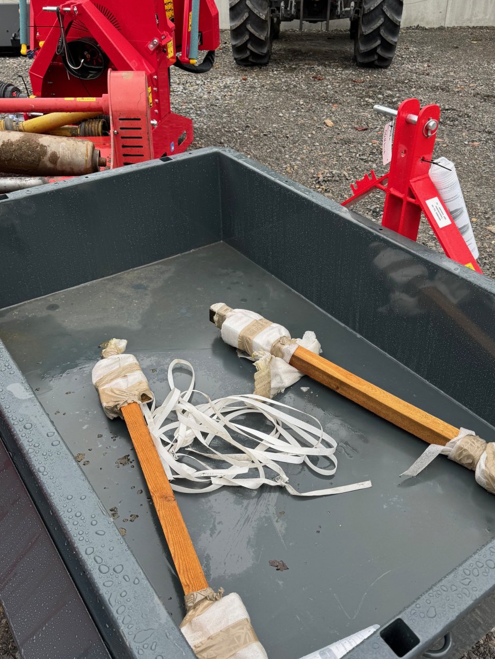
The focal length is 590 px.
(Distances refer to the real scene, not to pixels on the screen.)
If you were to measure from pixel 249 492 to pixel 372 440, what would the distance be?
0.42 meters

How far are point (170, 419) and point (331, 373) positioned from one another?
54cm

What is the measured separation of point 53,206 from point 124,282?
434 millimetres

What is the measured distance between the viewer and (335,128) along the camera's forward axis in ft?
17.9

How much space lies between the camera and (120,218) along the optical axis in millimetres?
2450

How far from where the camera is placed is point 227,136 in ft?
17.3

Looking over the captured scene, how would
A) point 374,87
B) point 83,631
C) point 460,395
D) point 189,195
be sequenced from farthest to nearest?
point 374,87 > point 189,195 > point 460,395 > point 83,631

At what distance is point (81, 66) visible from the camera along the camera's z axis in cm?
343

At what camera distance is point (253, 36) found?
6808mm

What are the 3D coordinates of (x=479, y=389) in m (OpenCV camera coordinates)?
(0.69, 0.18, 1.76)

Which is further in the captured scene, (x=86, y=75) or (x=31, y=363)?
(x=86, y=75)

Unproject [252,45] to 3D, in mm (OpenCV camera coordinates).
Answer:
(55, -3253, 6927)

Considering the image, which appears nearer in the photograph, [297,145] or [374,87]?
[297,145]

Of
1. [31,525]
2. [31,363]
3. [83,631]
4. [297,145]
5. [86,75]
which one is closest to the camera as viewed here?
[83,631]

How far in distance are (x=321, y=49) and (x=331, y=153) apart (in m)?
3.96

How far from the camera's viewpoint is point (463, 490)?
5.33 ft

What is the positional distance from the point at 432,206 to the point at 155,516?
50.2 inches

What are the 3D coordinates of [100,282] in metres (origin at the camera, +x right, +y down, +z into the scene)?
(-0.63, -0.20, 2.54)

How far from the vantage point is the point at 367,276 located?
205 centimetres

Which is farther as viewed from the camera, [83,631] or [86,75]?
[86,75]

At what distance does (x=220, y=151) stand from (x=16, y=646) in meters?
1.93

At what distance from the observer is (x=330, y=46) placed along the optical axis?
8.30 metres

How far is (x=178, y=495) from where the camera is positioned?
169 centimetres
